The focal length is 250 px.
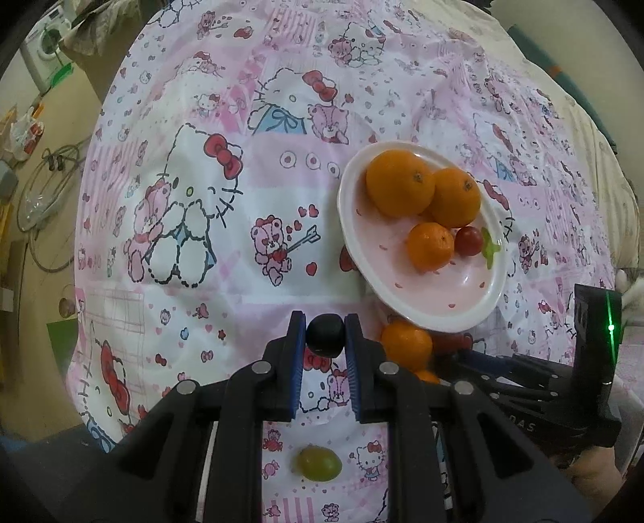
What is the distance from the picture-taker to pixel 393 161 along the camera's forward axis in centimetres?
19.2

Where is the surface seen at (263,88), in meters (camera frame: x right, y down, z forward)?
(-0.067, -0.190, 0.224)

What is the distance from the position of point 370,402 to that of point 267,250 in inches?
5.44

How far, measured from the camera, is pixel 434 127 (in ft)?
0.903

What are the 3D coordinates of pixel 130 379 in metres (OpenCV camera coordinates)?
(-0.140, 0.088, 0.123)

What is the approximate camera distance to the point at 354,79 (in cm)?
25.9

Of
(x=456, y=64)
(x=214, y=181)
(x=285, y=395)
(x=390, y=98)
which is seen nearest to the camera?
(x=285, y=395)

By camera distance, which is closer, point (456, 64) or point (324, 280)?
point (324, 280)

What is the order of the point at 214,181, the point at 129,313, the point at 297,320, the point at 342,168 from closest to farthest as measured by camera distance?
the point at 297,320 < the point at 129,313 < the point at 214,181 < the point at 342,168

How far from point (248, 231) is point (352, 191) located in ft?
0.302

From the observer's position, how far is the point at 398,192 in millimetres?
192

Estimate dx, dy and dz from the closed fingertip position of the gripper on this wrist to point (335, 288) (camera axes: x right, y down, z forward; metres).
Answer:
(0.009, -0.011, 0.062)

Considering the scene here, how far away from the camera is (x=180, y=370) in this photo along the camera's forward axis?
0.137 m

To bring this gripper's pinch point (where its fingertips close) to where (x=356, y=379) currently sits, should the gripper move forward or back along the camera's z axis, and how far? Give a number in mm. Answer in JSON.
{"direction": "back", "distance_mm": 58}

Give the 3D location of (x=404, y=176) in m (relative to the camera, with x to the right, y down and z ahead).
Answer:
(0.066, -0.067, 0.187)

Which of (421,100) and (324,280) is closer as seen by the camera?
(324,280)

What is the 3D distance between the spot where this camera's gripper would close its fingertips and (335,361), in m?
0.065

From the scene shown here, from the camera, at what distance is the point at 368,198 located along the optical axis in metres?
0.218

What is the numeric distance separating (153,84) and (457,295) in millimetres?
420

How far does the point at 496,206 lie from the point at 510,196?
0.168ft

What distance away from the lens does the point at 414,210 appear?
0.661ft

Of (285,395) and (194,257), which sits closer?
(285,395)

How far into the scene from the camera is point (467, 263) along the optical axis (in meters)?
0.234

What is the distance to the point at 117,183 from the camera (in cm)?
17.5

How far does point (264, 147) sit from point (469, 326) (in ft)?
0.781

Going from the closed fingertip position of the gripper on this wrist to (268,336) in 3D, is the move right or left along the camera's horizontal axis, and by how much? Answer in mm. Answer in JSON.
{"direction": "left", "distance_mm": 39}

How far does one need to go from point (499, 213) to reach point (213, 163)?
32.2 centimetres
